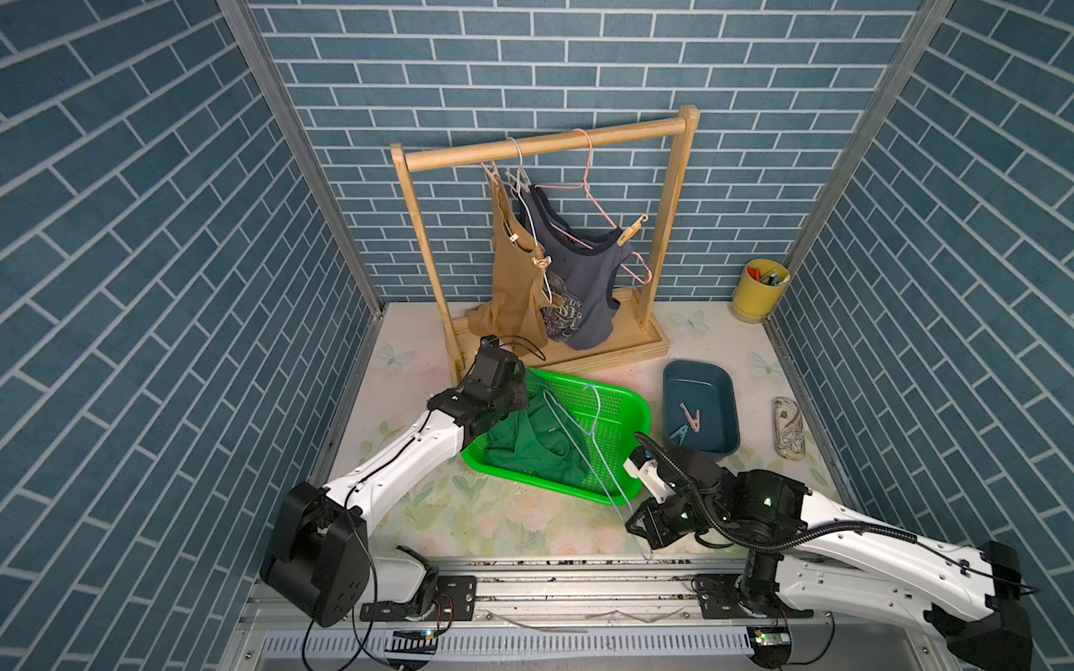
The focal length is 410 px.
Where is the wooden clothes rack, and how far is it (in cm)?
(648, 338), 115.6 cm
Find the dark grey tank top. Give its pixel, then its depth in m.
(580, 302), 1.001 m
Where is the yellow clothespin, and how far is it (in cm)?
(627, 235), 77.1 cm
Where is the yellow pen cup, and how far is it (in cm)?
(762, 282), 115.7 cm
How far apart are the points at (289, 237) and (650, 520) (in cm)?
89.3
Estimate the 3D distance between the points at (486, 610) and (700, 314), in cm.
92.5
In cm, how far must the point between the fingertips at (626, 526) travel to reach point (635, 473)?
10.3
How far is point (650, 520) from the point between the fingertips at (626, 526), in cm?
10.7
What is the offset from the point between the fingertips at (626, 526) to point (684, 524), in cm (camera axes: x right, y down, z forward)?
6.8, -5.1, -10.6
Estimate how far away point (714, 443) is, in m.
0.937
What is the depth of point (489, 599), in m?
0.763
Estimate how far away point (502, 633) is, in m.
0.721
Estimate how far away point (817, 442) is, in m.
0.974
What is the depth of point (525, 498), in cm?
87.0
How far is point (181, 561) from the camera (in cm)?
61.4
